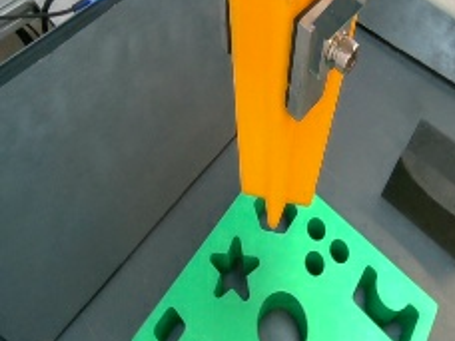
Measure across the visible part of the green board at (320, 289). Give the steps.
Actual size: about 27.0 cm
Edges: (170, 289), (418, 289)
Size in the image = 418 - 170 = 248 px
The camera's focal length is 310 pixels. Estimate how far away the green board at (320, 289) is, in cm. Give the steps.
Distance from the camera = focal length * actual size / size in the image = 310 * 27.0 / 248 = 33.8 cm
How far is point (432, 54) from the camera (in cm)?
54.6
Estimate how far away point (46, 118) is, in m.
0.357
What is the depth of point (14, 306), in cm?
34.0
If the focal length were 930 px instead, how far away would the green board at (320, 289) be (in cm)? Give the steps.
Distance from the camera = focal length * actual size / size in the image = 930 * 27.0 / 248 = 101.2 cm
